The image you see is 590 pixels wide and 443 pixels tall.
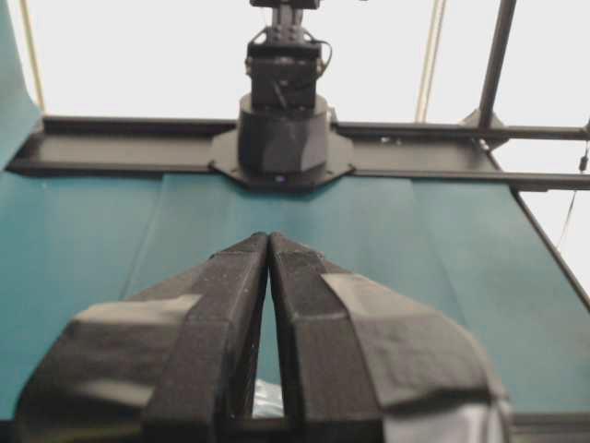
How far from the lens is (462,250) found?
63.9cm

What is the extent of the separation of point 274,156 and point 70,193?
0.840 ft

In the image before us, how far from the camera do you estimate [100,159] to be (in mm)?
804

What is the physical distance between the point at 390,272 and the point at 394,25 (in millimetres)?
746

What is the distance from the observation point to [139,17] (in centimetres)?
119.8

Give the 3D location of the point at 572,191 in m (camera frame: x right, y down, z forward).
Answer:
(0.381, -0.035, 0.770)

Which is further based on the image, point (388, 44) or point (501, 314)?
point (388, 44)

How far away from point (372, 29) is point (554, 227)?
659 mm

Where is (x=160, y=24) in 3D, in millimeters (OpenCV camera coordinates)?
(-252, -397, 1202)

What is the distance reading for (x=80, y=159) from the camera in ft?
2.630

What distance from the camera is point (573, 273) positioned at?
59.8 cm

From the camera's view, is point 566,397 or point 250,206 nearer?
point 566,397

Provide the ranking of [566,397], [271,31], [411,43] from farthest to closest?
[411,43] → [271,31] → [566,397]

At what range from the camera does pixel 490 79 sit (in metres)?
0.901

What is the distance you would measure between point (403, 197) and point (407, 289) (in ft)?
0.604

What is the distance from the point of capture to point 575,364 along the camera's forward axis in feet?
1.637

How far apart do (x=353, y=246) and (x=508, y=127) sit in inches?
16.59

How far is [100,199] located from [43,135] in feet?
0.736

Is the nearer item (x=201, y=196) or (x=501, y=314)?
(x=501, y=314)

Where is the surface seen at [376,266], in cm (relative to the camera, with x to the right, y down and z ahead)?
(9.7, 5.0, 61.1)

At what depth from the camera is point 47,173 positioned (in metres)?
0.761

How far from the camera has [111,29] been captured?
48.10 inches

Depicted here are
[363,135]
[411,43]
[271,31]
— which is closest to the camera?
[271,31]
